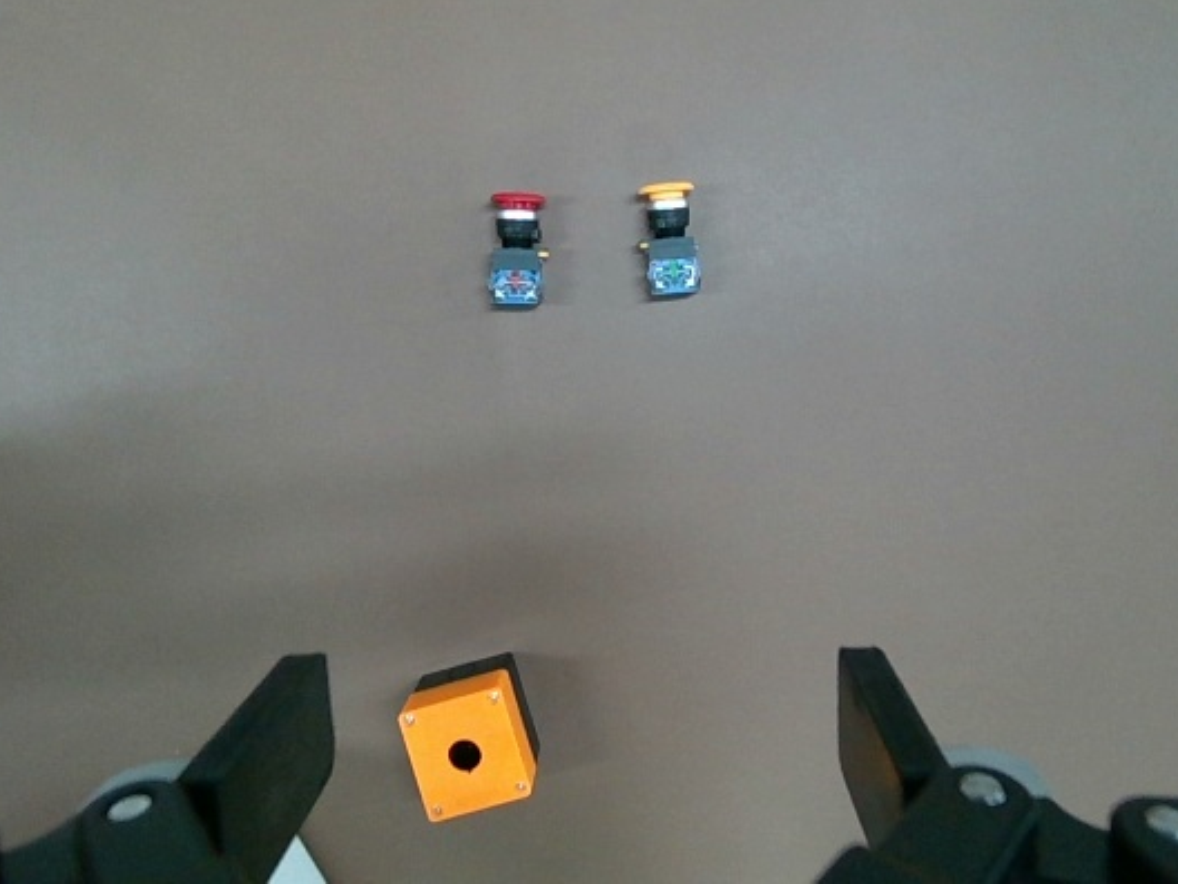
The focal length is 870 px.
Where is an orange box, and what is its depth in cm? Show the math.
Location: (465, 722)
Endpoints: (409, 756), (529, 720)
Size in pixels = sqrt((529 - 409)^2 + (756 - 720)^2) = 125 px
True size ≈ 8.1 cm
Depth = focal length * true size / size in pixels = 870 * 8.1 / 125 = 56.4 cm
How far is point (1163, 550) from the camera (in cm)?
63.1
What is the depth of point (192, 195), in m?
0.61
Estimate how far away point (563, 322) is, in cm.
62.0
